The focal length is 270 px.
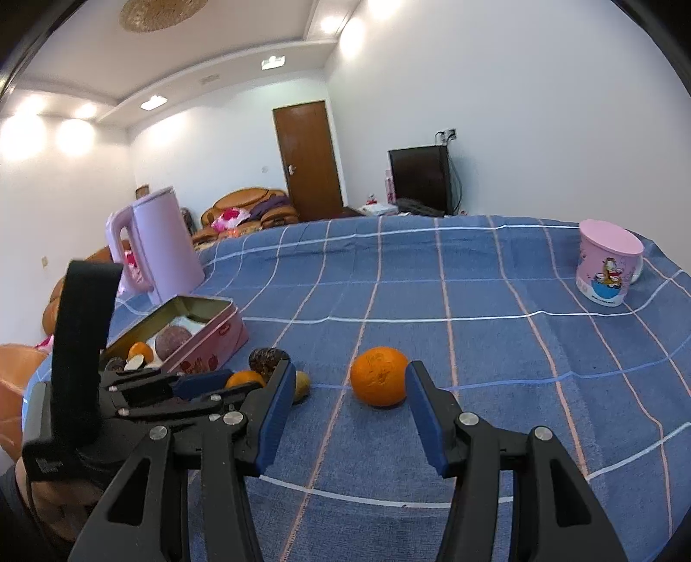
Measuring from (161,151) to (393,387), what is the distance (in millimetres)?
4917

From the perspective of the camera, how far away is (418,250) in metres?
0.374

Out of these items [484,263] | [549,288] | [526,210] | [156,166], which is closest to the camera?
[549,288]

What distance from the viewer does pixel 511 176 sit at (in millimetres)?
1040

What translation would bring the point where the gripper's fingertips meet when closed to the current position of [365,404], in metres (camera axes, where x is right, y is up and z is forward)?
(0.012, -0.044, 0.060)

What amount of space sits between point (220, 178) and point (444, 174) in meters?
3.637

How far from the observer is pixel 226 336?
26.0cm

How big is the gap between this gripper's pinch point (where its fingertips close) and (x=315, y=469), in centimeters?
8.1

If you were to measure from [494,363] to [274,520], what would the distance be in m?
0.203

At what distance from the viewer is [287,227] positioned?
47.9 cm

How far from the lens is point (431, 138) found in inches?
61.94

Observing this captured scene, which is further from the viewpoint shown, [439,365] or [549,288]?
[549,288]

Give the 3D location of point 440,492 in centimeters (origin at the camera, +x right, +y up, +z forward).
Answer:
(5.4, -11.3, 11.7)

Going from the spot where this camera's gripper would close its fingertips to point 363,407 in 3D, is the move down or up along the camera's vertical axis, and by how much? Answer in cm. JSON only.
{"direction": "down", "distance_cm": 4.6}

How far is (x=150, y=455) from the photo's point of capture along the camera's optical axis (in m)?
0.049

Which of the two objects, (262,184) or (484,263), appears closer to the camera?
(484,263)

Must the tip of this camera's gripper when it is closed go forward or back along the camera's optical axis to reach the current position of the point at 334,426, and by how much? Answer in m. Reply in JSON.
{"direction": "forward", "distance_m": 0.047}

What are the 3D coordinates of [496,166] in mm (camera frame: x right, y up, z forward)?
(780, 689, 1117)

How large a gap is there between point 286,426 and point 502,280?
1.001 feet

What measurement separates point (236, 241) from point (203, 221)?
366.4 cm

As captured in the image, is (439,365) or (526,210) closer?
(439,365)

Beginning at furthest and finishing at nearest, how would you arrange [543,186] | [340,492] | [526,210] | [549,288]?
[526,210] > [543,186] > [549,288] > [340,492]

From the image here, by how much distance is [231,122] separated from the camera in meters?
3.262

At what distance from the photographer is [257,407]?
0.270ft

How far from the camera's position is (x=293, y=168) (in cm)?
390.4

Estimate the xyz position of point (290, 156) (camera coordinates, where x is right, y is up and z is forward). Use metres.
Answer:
(-0.947, 2.288, 3.799)

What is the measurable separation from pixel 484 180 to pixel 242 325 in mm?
1491
